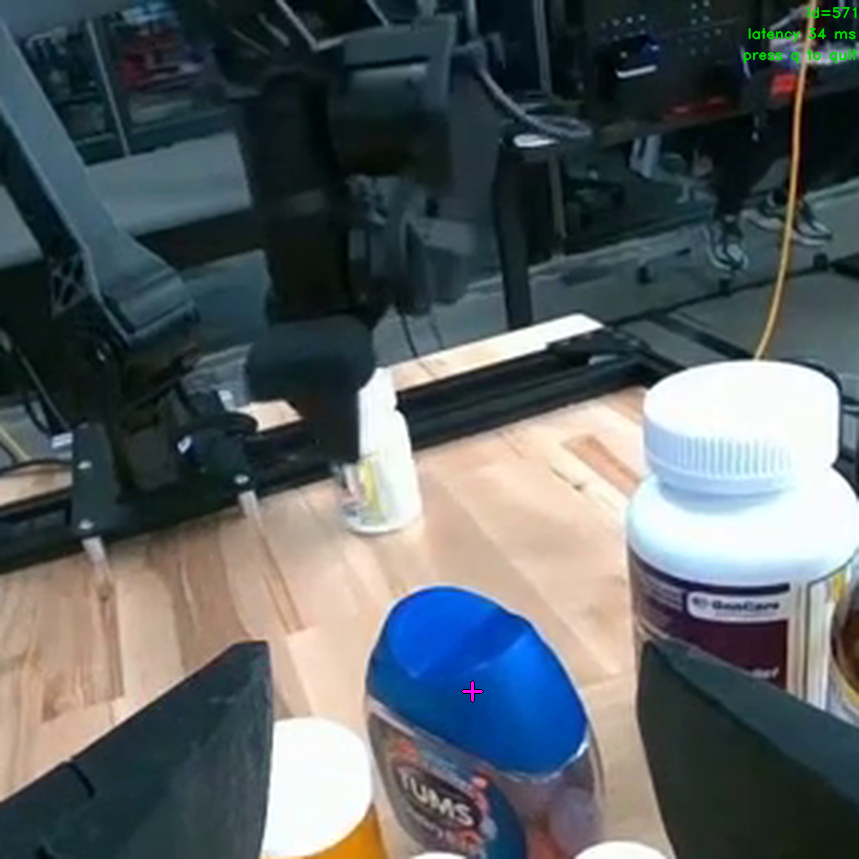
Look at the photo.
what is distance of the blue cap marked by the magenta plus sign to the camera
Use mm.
231
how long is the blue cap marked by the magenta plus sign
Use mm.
60
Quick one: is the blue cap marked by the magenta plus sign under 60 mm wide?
yes
